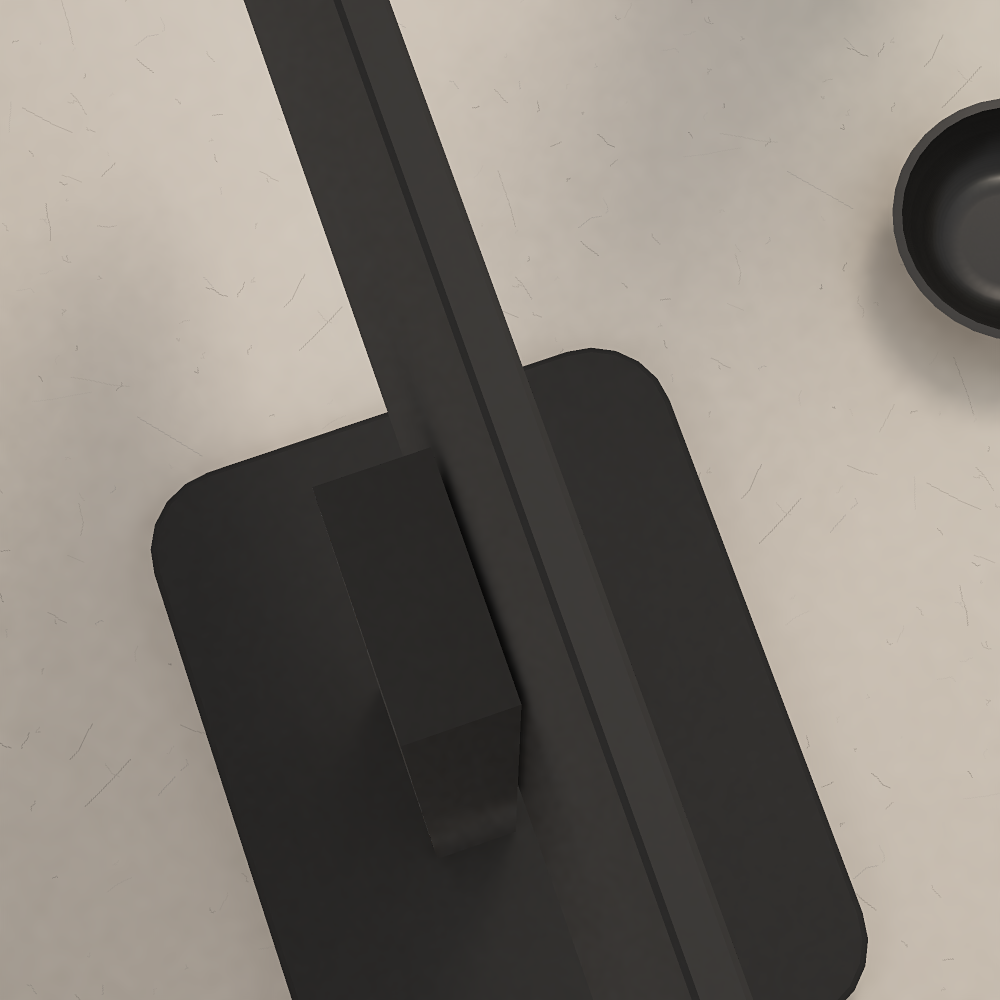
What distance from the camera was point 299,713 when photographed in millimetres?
756

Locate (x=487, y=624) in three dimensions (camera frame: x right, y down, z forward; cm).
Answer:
(-0.2, 2.5, 48.8)

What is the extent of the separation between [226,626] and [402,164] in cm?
41.0

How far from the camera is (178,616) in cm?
76.3

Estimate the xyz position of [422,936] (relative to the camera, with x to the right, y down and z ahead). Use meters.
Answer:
(-0.023, 0.131, 0.741)

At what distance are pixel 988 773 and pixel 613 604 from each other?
0.126 m

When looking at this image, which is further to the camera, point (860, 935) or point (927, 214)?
point (927, 214)

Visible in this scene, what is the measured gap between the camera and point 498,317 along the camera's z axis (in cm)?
36.2

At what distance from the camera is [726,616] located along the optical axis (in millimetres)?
763

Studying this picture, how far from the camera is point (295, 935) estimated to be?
74.1 cm

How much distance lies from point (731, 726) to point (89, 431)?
8.77 inches

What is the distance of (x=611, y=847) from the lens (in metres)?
0.395

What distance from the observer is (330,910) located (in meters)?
0.743

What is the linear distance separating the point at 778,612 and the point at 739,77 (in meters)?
0.178

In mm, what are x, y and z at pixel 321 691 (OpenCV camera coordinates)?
(-55, 59, 758)

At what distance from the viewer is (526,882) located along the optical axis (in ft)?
2.443

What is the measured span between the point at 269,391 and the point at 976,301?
0.227 m

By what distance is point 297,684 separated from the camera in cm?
75.8

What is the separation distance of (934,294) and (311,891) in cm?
26.5
